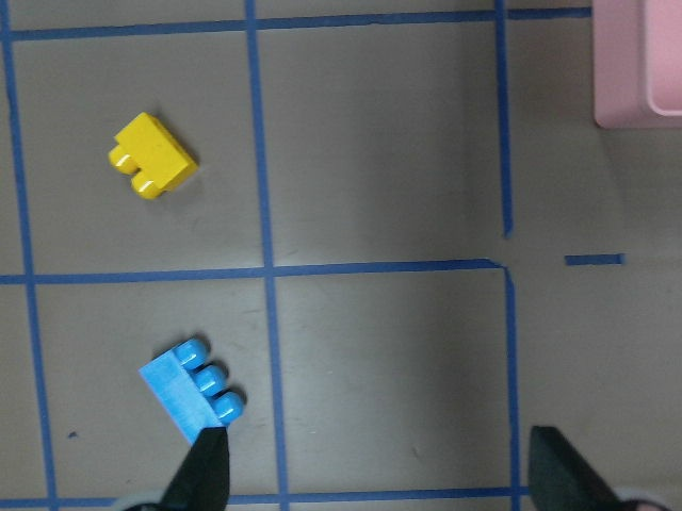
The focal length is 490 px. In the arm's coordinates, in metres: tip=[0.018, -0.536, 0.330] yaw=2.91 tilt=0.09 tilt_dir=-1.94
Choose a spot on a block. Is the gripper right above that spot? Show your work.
Block: at (188, 385)
Going straight down, the gripper lands at: (355, 305)
Gap right in the picture ≈ -0.162 m
Gap up in the picture ≈ -0.070 m
Picture right, in the arm's axes = (cos(yaw), sin(yaw)) = (cos(2.91), sin(2.91)) = (-0.973, 0.230)
Picture up, in the arm's axes = (-sin(yaw), cos(yaw)) = (-0.230, -0.973)
Move = gap right · picture right + gap up · picture up = -0.162 · (-0.973, 0.230) + (-0.070) · (-0.230, -0.973) = (0.174, 0.031) m
New position = tip + move = (0.018, -0.536) + (0.174, 0.031) = (0.192, -0.505) m
Distance to move = √(0.174² + 0.031²) = 0.177 m
Lined up (within 0.02 m)? 0.177 ≥ 0.02, so no
